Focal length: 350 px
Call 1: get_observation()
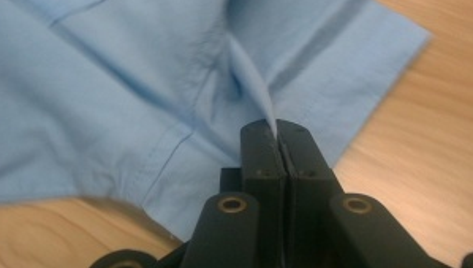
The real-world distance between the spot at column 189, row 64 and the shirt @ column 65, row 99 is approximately 1.8 inches.
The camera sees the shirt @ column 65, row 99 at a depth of 4.8 inches.
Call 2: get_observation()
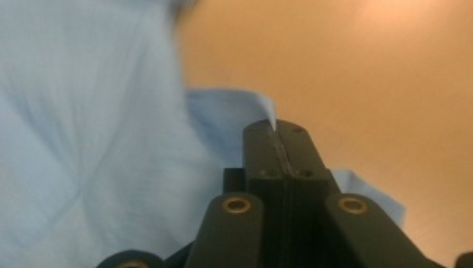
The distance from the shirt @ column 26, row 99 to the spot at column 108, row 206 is 3.0 inches.
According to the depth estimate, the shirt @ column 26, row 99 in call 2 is 7.1 inches from the camera.
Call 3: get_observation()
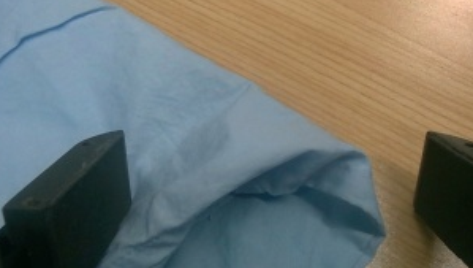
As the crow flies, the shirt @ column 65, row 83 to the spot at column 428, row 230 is 4.5 inches.
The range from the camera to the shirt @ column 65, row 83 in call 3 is 4.1 inches.
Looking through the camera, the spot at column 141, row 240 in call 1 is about 4.0 inches away.
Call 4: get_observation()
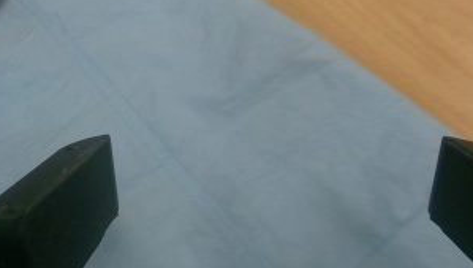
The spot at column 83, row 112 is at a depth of 6.5 inches.
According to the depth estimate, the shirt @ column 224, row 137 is 6.1 inches from the camera.
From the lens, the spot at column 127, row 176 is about 5.8 inches away.
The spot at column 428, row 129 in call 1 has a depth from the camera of 5.3 inches.
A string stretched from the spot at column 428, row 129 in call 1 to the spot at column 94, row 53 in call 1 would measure 5.4 inches.
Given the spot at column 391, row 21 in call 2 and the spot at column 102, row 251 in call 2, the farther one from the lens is the spot at column 391, row 21 in call 2.
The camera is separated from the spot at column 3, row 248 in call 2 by 5.9 inches.
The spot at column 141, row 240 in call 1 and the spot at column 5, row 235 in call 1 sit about 2.3 inches from each other.
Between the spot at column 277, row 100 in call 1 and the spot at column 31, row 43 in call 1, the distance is 3.9 inches.
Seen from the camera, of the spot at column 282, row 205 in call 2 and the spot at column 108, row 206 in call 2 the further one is the spot at column 108, row 206 in call 2.
